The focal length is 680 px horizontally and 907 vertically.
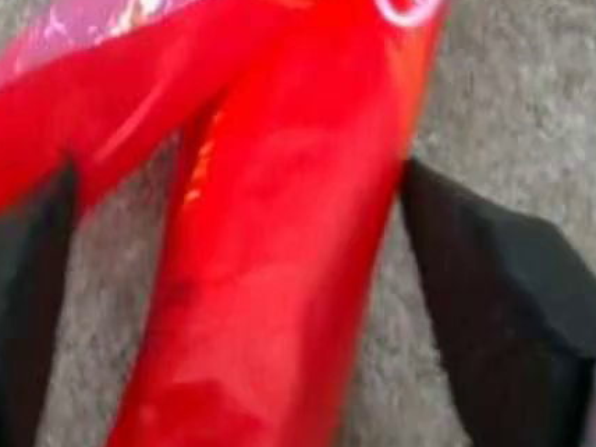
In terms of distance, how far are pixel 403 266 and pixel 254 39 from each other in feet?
0.165

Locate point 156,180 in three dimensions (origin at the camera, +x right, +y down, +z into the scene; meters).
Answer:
(-0.032, -0.007, 0.147)

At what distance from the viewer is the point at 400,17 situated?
0.134 meters

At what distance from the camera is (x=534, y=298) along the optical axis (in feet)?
0.315

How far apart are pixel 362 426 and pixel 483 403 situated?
0.120 feet

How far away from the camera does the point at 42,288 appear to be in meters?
0.098

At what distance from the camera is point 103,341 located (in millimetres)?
136

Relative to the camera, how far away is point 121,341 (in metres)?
0.136

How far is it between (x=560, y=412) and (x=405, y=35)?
64mm

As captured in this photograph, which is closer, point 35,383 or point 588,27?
point 35,383

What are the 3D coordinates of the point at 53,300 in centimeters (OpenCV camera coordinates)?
(-4.1, 1.0, 10.6)

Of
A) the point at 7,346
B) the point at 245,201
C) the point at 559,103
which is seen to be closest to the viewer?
the point at 7,346

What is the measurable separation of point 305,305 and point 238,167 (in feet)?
0.074

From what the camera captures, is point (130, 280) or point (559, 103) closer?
point (130, 280)

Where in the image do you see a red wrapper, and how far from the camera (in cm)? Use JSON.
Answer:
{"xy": [255, 272], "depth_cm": 11.6}

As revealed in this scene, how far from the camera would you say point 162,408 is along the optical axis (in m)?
0.109

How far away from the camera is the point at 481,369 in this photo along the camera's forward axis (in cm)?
10.7

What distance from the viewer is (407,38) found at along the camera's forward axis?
0.134 meters
